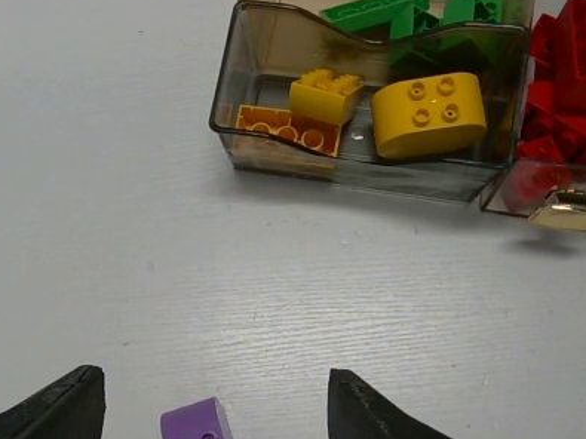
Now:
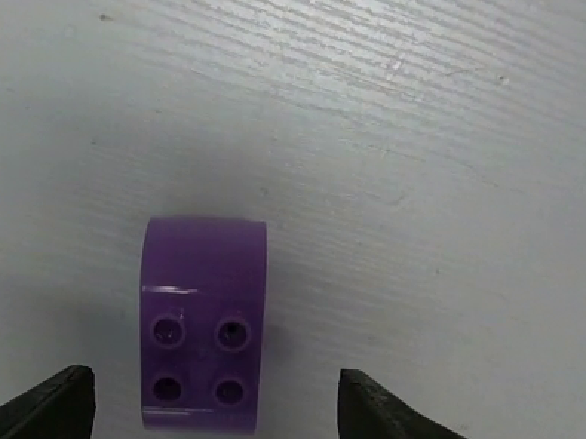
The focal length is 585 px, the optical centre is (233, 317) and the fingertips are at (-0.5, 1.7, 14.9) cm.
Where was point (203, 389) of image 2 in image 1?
out of view
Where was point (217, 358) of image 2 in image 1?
out of view
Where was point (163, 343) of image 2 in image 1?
out of view
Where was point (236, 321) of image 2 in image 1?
[208, 432]
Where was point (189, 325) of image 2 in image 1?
out of view
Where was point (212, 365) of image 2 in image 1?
out of view
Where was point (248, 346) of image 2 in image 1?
out of view
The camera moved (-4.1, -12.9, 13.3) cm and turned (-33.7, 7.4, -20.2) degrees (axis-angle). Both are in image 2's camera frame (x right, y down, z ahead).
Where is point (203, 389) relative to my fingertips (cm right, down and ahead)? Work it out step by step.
In image 1: out of view, so can't triangulate
Depth ~ 15.3 cm
Right of the camera = (x - centre x) * depth / focal length = (203 - 233) * 15.3 / 585 = -0.8 cm
Down from the camera = (y - centre y) * depth / focal length = (389 - 317) * 15.3 / 585 = 1.9 cm
Offset = (right, down, depth) - fingertips = (-0.8, 1.9, 15.3) - (-0.5, 1.7, 14.9) = (-0.3, 0.2, 0.4) cm
Between the fingers? yes
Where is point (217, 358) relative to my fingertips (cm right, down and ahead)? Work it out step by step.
In image 1: out of view, so can't triangulate
Depth ~ 15.0 cm
Right of the camera = (x - centre x) * depth / focal length = (217 - 233) * 15.0 / 585 = -0.4 cm
Down from the camera = (y - centre y) * depth / focal length = (358 - 317) * 15.0 / 585 = 1.1 cm
Offset = (right, down, depth) - fingertips = (-0.4, 1.1, 15.0) - (-0.5, 1.7, 14.9) = (0.1, -0.6, 0.1) cm
Between the fingers? maybe
